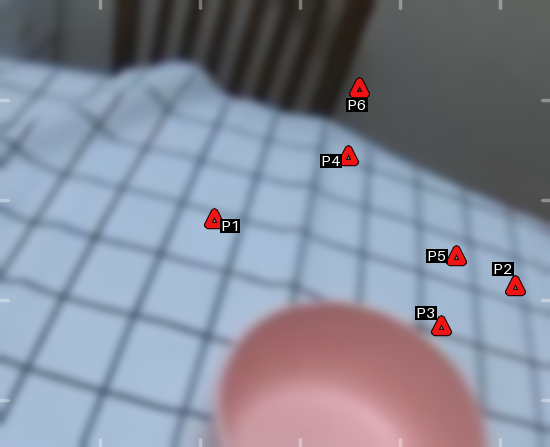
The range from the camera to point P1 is 14.7 in.
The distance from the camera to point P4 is 18.1 in.
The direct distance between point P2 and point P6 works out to 30.5 in.
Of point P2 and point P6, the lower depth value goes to point P2.
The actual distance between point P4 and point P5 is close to 4.4 in.
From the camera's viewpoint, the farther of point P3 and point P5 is point P5.
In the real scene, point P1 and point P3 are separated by 5.8 in, point to point.
